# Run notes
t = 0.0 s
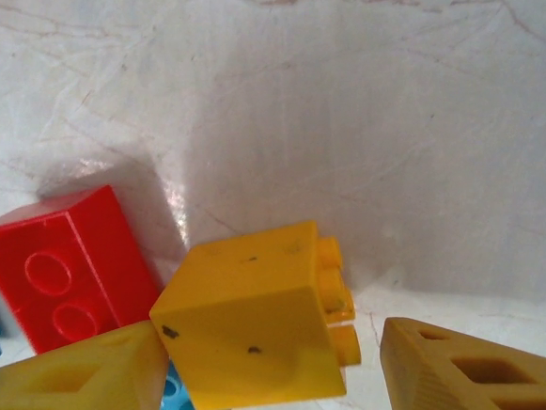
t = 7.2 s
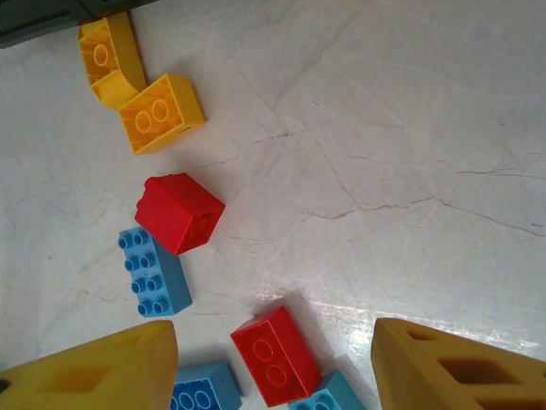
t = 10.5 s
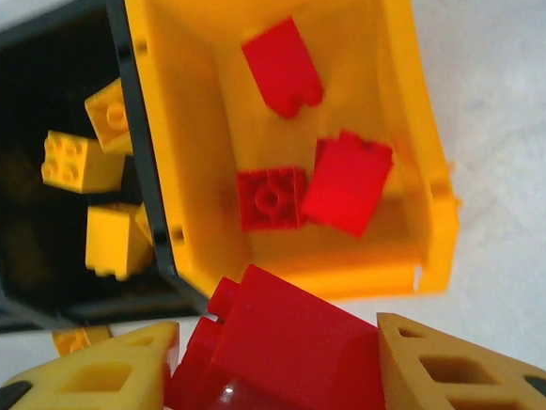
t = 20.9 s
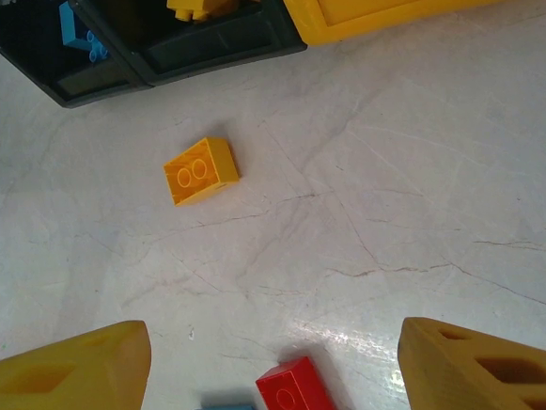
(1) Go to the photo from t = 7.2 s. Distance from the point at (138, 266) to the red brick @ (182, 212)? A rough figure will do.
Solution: 7 cm
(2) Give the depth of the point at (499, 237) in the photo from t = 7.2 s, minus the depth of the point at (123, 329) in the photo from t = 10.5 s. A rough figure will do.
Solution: -11 cm
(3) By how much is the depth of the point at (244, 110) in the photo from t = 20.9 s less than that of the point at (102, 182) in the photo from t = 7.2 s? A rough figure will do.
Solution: 4 cm
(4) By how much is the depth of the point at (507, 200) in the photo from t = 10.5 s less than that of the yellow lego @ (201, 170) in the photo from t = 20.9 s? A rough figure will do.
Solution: 5 cm
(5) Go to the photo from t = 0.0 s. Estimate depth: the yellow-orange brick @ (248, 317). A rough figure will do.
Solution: 8 cm
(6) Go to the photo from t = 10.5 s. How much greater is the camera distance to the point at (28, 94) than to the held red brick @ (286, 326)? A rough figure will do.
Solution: 16 cm
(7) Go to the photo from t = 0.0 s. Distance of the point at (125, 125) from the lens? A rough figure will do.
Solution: 10 cm
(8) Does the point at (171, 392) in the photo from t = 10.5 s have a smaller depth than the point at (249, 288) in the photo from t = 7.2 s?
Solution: yes
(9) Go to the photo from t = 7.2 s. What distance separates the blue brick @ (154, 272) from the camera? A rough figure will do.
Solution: 25 cm
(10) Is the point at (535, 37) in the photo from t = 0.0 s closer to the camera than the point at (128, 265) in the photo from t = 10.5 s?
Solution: yes
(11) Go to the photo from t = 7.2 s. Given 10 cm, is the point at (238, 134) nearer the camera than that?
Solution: no
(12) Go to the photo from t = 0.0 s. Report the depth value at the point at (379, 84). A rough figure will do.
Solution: 9 cm
